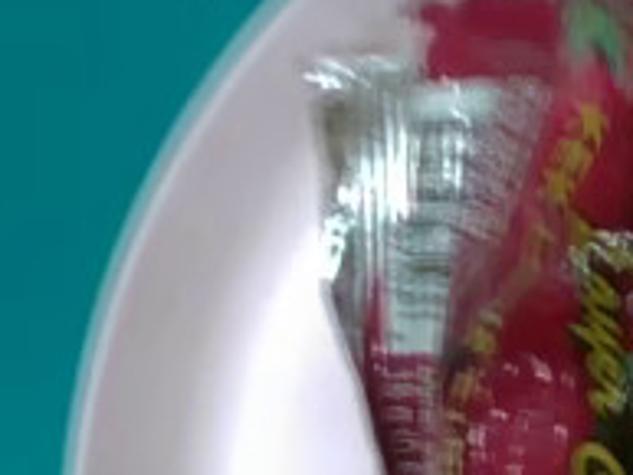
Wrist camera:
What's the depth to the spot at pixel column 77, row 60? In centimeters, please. 17.6
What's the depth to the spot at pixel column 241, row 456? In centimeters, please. 14.9
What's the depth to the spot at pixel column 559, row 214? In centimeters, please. 9.5
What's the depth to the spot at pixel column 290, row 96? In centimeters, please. 13.9
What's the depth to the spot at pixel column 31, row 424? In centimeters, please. 17.4
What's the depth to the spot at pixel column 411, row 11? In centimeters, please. 13.3
